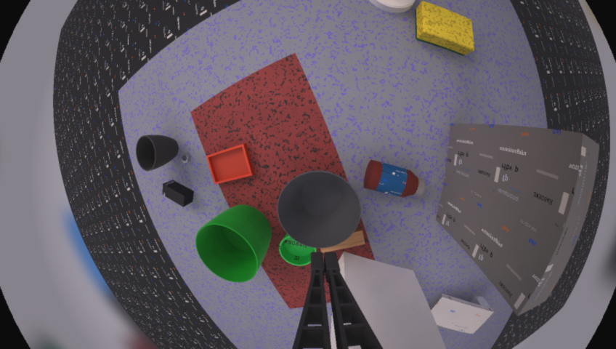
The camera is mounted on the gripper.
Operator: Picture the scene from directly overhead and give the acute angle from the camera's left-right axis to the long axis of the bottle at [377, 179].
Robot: about 12 degrees
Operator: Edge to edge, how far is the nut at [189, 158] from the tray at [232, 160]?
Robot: about 4.7 cm
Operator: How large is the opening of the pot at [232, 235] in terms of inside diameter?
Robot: about 10.9 cm
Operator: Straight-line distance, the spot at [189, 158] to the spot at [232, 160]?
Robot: about 9.8 cm
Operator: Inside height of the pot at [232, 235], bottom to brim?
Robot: about 8.5 cm
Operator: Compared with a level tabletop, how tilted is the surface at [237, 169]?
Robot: about 0 degrees
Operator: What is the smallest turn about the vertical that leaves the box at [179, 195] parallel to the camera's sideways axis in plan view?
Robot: about 20 degrees
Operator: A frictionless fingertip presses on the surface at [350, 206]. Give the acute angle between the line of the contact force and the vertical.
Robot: about 64 degrees
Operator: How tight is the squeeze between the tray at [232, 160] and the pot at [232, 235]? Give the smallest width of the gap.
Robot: about 4.7 cm
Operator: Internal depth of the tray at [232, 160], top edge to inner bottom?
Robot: about 0.9 cm
